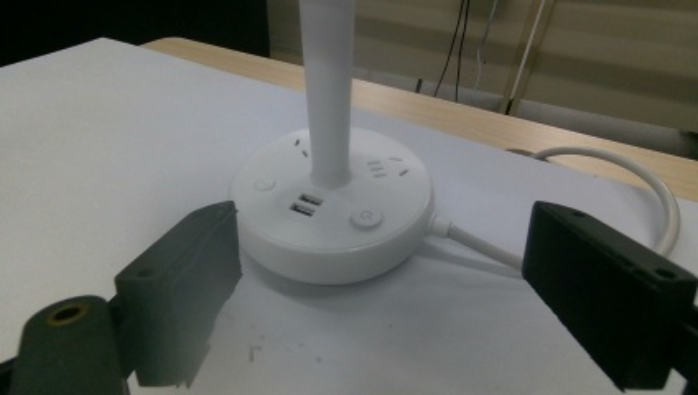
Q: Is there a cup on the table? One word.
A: No
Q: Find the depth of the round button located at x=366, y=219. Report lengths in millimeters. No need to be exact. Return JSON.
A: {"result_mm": 175}
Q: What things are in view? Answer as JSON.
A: ["white round base with sockets, USB ports and buttons", "white pole", "white cable", "table with white covering", "dark gripper fingers", "thin wires in the background"]
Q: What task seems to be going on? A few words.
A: Possibly pressing a button
